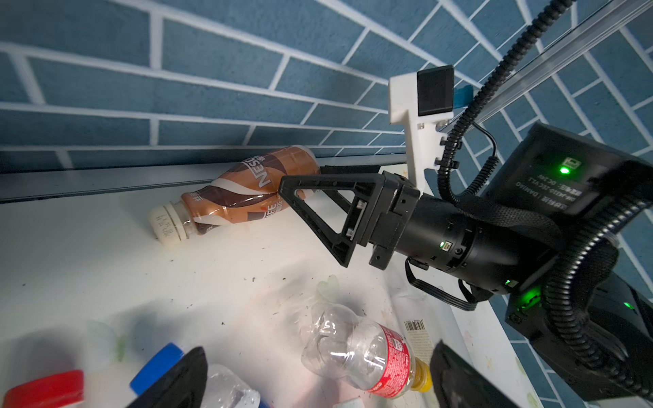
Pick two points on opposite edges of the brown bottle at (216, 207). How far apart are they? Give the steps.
Real size ≈ 16.1 cm
Opposite edges: (157, 237), (315, 158)
Apparent size = √((315 − 157)² + (237 − 158)²) = 177 px
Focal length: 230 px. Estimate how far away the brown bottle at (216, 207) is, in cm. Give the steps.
Depth = focal length × real size / apparent size = 230 × 16.1 / 177 = 20.9 cm
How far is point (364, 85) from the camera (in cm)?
27.2
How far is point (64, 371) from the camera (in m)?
0.146
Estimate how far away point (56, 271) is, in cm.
16.2
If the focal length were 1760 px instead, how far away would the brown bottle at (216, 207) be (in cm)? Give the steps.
Depth = focal length × real size / apparent size = 1760 × 16.1 / 177 = 160.1 cm
